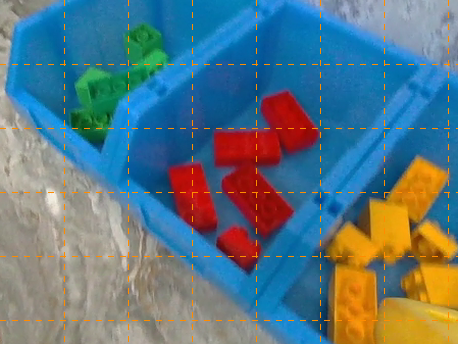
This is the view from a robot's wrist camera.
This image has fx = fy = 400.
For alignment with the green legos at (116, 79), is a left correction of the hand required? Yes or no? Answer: Yes
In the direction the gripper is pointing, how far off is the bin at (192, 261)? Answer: 182 millimetres
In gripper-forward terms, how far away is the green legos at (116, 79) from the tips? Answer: 353 millimetres
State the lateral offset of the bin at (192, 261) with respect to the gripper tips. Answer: Right by 7 millimetres
